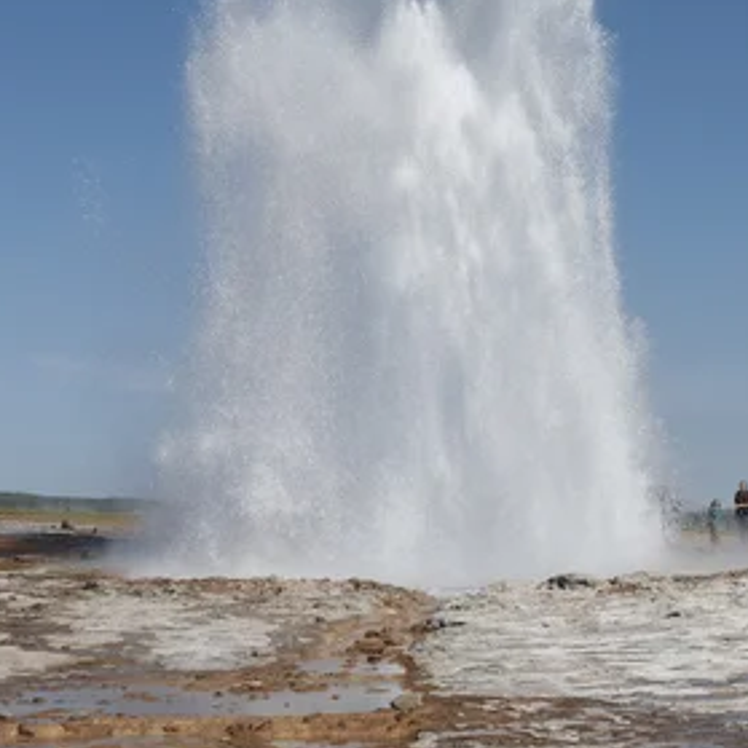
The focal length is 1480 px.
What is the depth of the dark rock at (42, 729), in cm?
1055.5
